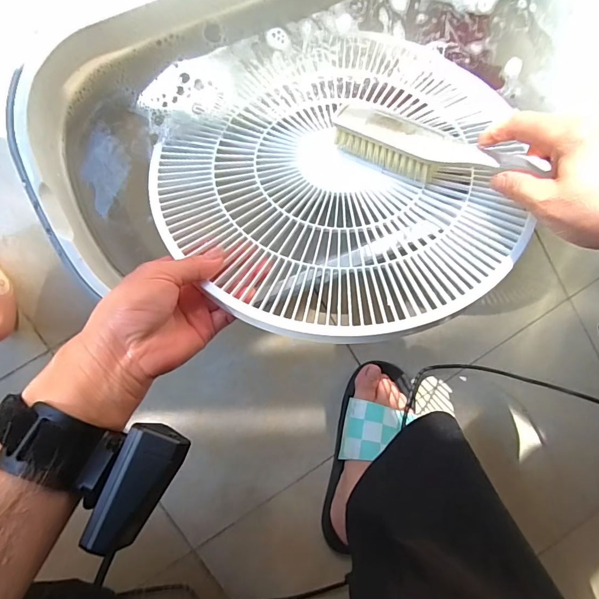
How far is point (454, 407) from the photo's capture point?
540 millimetres

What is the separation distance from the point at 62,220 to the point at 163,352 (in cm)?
14.5

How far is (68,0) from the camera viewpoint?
0.451 metres

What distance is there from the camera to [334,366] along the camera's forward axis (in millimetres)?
516

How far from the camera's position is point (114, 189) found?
35.9 cm

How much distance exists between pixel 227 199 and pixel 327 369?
26.5cm

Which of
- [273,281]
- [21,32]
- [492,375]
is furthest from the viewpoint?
[492,375]

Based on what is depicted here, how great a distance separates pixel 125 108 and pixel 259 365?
307mm

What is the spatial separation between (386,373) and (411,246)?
9.41 inches

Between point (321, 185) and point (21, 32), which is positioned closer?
point (321, 185)

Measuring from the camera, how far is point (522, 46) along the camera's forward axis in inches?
15.78

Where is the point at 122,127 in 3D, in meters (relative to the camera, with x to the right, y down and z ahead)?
(-0.153, -0.148, 0.353)

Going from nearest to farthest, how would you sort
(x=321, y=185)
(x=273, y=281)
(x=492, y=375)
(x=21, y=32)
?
(x=273, y=281), (x=321, y=185), (x=21, y=32), (x=492, y=375)

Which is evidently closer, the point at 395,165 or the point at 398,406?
the point at 395,165

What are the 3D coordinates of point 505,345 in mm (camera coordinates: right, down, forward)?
(280, 63, 546)

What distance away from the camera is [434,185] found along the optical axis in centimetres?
33.2

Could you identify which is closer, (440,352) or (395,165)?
(395,165)

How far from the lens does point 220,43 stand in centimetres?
35.8

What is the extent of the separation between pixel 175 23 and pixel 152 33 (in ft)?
0.071

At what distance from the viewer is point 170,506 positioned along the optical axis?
50.3 cm

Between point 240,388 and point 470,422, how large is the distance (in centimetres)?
31.3

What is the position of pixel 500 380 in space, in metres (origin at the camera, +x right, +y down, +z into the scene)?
(0.273, 0.110, 0.547)

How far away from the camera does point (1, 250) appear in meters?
0.457
